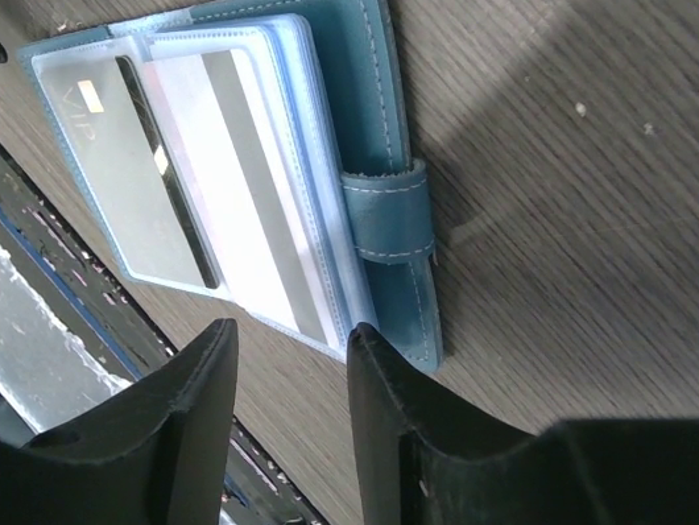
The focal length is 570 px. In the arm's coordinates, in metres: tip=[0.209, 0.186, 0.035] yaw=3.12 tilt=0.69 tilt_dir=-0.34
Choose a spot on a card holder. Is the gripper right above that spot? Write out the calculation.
Card holder: pixel (336, 4)
Going straight down, the gripper lands at: (319, 304)
Gap right in the picture ≈ -0.005 m (measured parallel to the ground, though from here the point appears right of the landing spot)
Gap up in the picture ≈ 0.076 m
Picture right, in the arm's axes = (cos(yaw), sin(yaw)) = (cos(3.12), sin(3.12)) = (-1.000, 0.022)
Picture up, in the arm's axes = (-sin(yaw), cos(yaw)) = (-0.022, -1.000)
Move = gap right * picture right + gap up * picture up = -0.005 * (-1.000, 0.022) + 0.076 * (-0.022, -1.000) = (0.003, -0.076) m
Goal = tip + move = (0.209, 0.186) + (0.003, -0.076) = (0.212, 0.110) m
Distance to move = sqrt(0.003^2 + (-0.076)^2) = 0.076 m
Lined up (within 0.02 m)? 0.076 >= 0.02, so no
